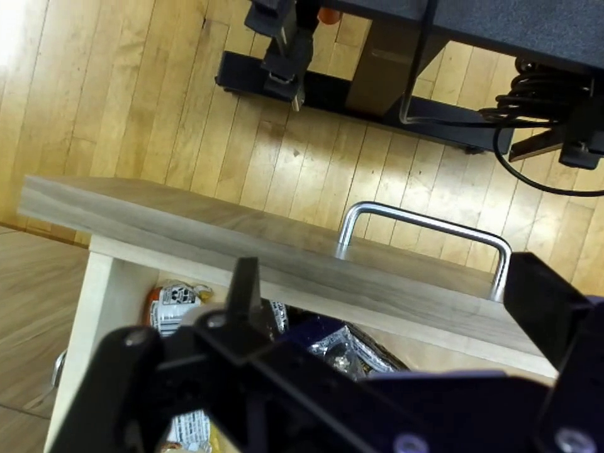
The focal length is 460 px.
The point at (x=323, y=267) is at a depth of 22.3cm.
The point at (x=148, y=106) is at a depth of 101.7cm.
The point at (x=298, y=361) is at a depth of 9.0cm.
